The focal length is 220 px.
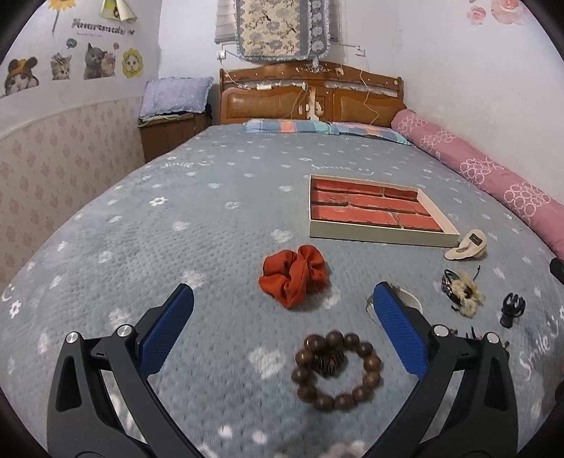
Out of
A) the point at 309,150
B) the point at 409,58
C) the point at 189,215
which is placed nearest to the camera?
the point at 189,215

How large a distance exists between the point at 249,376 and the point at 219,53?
7.663 feet

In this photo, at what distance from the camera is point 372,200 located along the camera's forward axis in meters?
0.521

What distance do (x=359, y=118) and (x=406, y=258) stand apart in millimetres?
1756

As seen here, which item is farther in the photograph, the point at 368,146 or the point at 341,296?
the point at 368,146

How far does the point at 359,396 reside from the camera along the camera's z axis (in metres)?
0.146

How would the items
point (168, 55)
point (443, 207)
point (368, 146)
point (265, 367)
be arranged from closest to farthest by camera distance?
point (265, 367)
point (443, 207)
point (368, 146)
point (168, 55)

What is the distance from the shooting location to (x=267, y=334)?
22.5 cm

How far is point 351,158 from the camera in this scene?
91.1cm

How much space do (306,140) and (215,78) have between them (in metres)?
1.306

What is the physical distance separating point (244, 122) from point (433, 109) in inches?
63.69

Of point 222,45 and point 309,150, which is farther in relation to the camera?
point 222,45

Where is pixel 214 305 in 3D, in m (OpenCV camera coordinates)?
(-0.086, 0.102, 0.253)

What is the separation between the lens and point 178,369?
0.170 metres

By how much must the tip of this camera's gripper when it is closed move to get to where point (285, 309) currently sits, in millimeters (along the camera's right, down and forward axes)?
(5, 71, 126)

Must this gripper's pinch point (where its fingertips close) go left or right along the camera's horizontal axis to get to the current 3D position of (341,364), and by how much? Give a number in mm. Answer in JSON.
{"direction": "right", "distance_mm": 63}

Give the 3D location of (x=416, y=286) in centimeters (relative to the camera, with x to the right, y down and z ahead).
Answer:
(20.8, 9.6, 28.1)

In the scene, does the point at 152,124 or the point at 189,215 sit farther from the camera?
the point at 152,124

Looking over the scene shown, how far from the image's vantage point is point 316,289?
0.278 metres

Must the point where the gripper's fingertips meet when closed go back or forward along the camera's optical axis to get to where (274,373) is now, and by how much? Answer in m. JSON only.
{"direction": "forward", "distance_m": 0.053}

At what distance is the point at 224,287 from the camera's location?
0.921ft

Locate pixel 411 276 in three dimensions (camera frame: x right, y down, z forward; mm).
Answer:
(208, 84, 297)

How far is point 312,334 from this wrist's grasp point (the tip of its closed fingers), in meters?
0.119

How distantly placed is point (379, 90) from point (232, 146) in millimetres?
1647

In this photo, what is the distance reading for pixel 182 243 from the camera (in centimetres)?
35.6

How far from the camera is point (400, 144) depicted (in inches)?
54.16

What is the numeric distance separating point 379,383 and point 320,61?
2.205 m
